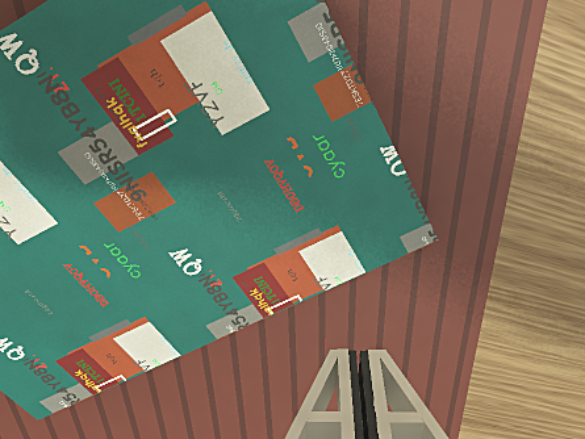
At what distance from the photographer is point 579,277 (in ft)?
0.743

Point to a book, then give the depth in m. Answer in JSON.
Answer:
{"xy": [140, 180], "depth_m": 0.183}

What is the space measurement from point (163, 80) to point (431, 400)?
208 millimetres

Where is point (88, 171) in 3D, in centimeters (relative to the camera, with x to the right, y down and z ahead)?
(-7.2, -1.7, 18.1)

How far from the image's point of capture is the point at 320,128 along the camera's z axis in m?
0.174

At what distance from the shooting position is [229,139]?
6.93 inches

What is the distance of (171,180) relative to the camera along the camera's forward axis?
18.4 centimetres

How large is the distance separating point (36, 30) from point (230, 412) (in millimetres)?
197

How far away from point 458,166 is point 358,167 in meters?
0.045

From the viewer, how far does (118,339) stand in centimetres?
22.1

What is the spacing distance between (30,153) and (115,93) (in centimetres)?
3.8

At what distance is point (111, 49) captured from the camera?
16.1 centimetres

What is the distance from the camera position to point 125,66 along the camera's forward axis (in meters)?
0.163

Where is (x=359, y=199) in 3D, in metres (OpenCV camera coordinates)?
(0.025, -0.008, 0.188)

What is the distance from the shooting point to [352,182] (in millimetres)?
185

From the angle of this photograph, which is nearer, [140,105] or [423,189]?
[140,105]
